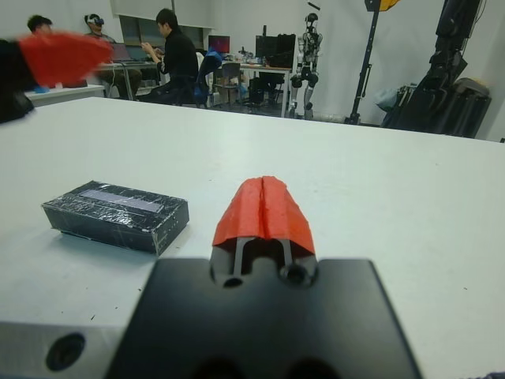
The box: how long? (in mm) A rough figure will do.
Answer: 120 mm.
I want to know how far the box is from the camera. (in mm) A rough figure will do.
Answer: 202 mm.
